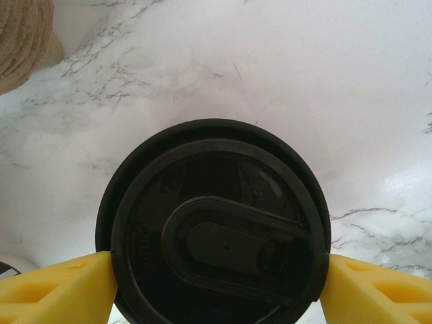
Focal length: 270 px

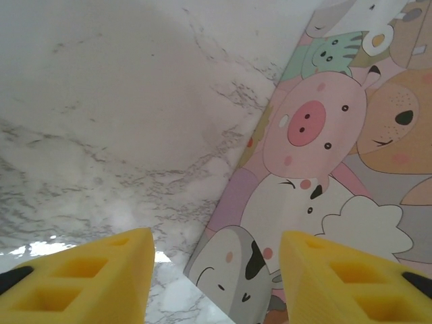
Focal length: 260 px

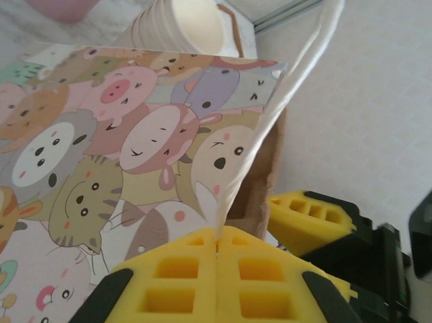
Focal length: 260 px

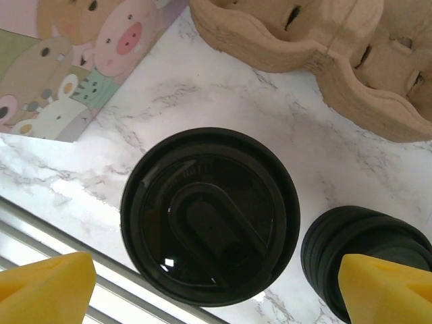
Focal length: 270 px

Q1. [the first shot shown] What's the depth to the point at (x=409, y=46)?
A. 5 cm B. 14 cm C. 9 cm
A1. B.

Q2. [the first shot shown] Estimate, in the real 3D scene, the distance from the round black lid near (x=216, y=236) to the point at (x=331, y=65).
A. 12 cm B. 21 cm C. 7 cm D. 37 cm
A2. A.

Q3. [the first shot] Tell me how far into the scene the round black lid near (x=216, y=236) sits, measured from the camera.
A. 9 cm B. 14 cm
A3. A.

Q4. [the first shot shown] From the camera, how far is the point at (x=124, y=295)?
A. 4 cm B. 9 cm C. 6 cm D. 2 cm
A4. B.

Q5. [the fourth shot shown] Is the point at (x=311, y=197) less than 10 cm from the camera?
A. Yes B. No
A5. B.

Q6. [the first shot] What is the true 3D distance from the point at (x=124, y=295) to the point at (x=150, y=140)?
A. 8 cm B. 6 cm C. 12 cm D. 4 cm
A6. B.

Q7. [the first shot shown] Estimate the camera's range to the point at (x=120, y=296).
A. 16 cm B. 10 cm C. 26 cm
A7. B.

